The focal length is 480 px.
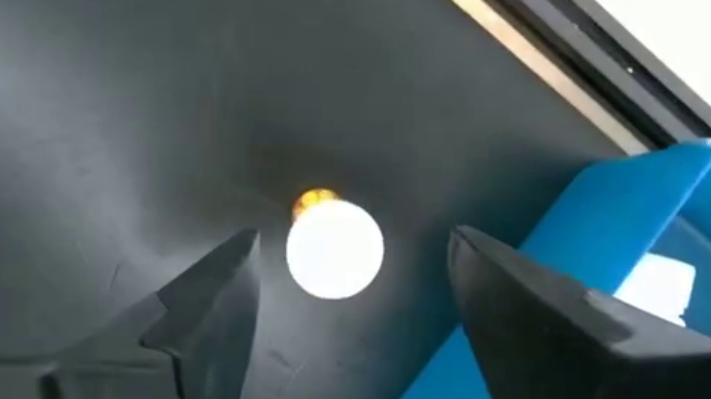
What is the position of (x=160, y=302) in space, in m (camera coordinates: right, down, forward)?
(-0.029, 0.015, 0.071)

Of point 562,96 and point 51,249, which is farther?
point 562,96

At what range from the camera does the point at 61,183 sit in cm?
18.2

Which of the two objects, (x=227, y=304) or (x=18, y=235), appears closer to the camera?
(x=227, y=304)

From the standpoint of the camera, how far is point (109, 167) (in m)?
0.18

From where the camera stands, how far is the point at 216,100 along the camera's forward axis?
18.7 centimetres

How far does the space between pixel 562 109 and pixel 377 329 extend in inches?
4.71

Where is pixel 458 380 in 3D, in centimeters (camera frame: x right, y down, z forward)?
(3.5, 6.3, 17.6)

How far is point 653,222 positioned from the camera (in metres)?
0.15

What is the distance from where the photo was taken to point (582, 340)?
66mm

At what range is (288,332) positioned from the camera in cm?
20.1

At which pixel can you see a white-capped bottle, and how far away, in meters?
[334,249], 0.138 meters

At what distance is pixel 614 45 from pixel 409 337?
0.14 m

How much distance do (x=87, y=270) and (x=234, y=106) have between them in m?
0.09

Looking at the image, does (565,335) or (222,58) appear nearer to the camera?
(565,335)

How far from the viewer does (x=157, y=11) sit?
17.9 centimetres

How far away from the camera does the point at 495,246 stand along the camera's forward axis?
0.10 m

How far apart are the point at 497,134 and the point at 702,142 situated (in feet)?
0.23
